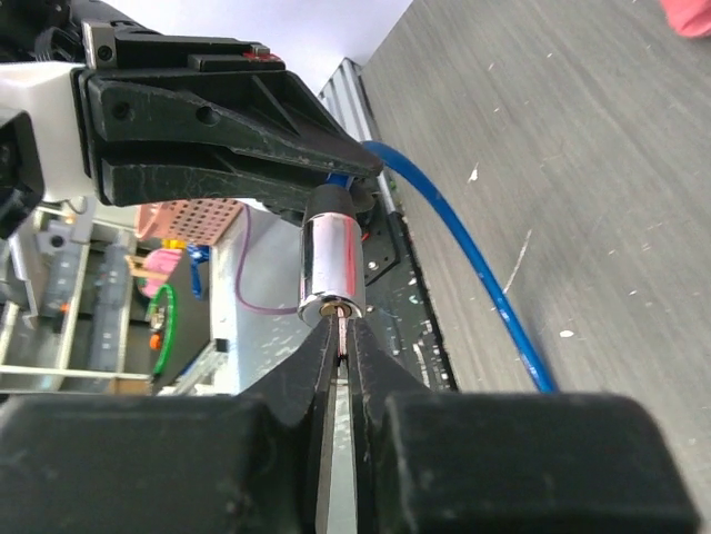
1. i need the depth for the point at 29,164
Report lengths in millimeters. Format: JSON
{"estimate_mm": 179}
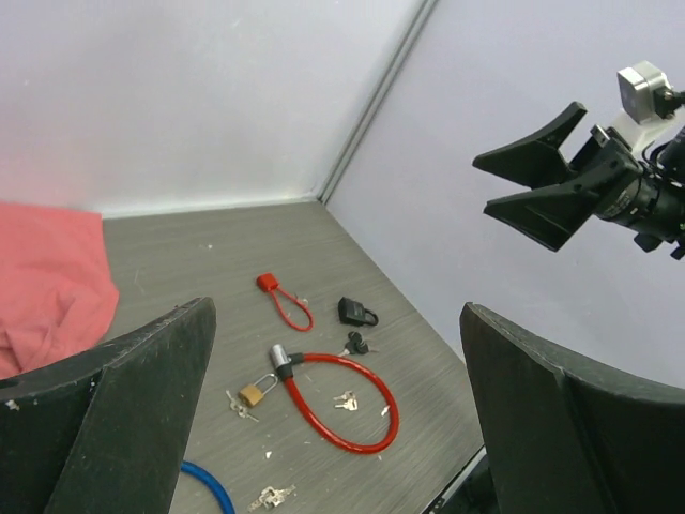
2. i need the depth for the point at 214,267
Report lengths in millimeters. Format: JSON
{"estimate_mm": 799}
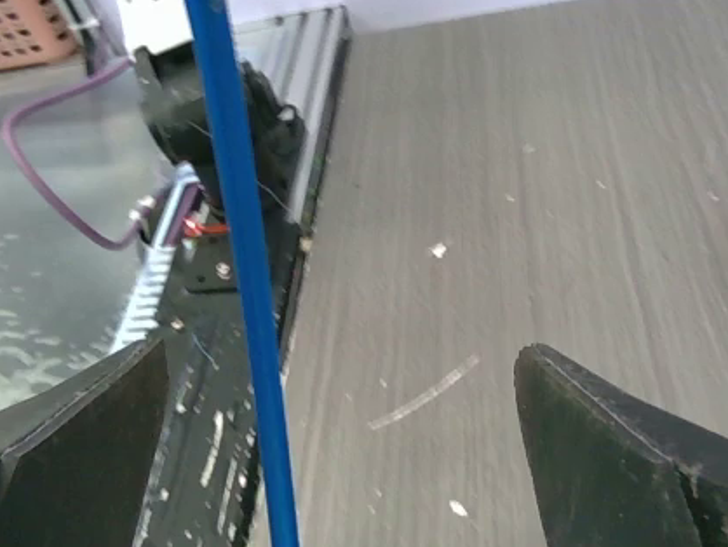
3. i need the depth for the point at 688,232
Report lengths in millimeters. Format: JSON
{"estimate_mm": 453}
